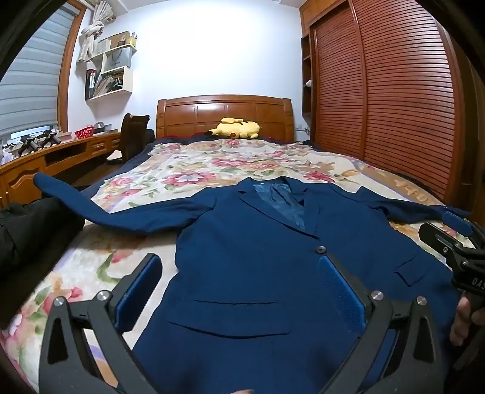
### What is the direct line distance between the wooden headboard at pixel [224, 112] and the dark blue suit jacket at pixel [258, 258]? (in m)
1.788 m

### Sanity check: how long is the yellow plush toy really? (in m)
0.402 m

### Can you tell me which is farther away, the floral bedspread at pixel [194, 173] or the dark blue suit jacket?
the floral bedspread

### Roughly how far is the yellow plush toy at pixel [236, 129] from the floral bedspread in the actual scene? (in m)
1.000 m

